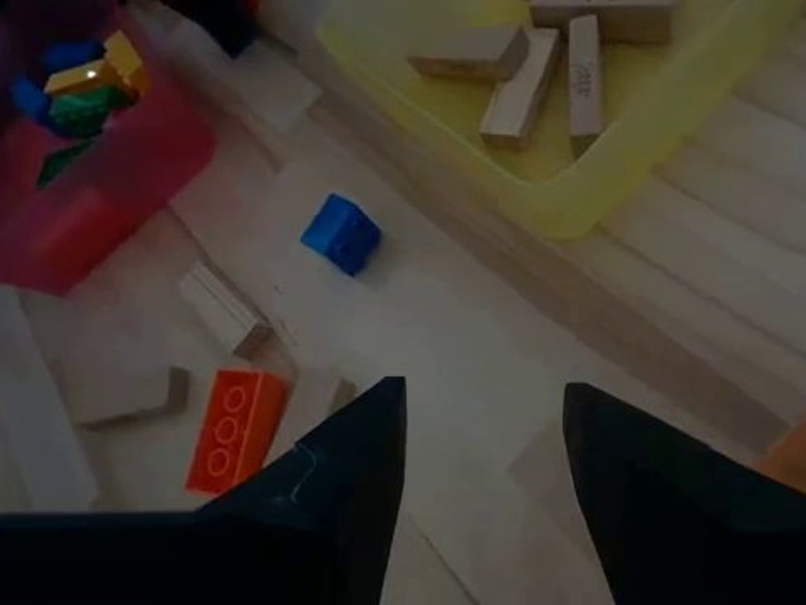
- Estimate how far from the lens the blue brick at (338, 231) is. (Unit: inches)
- It's roughly 11.3 inches from the lens.
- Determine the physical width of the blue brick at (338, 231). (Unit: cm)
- Something like 3.7 centimetres.
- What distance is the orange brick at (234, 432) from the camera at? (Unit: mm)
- Roughly 275 millimetres from the viewpoint.
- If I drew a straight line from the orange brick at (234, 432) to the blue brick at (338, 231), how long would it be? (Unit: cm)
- It comes to 11.6 centimetres.
